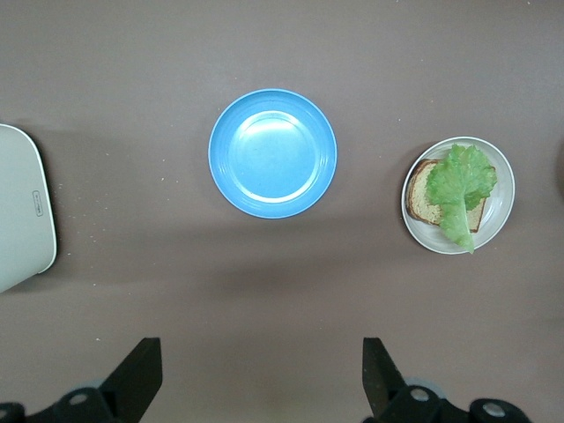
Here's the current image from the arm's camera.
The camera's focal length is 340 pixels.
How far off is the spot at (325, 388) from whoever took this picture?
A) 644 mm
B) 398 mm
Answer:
A
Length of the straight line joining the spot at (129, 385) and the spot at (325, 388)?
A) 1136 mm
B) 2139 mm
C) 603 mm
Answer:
C
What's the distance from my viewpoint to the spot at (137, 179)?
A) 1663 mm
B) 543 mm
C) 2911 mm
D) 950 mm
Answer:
B
